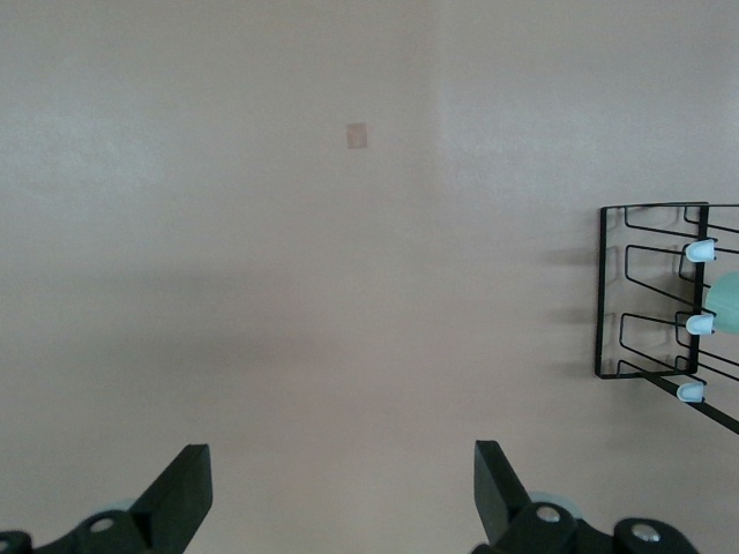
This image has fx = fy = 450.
What's the distance from my viewpoint to the green cup located at x=722, y=299? Give it in inches. Digits only.

16.4

If I wanted my jaws lined up with the green cup located at x=722, y=299, how far would I slide sideways? Give it in inches. Digits only. Use signs: + is right.

13.3

As viewed from the wrist camera, by how much is the green cup located at x=722, y=299 above or below the gripper's line? Give it in inches. Digits only. Use signs: + is up.

0.9

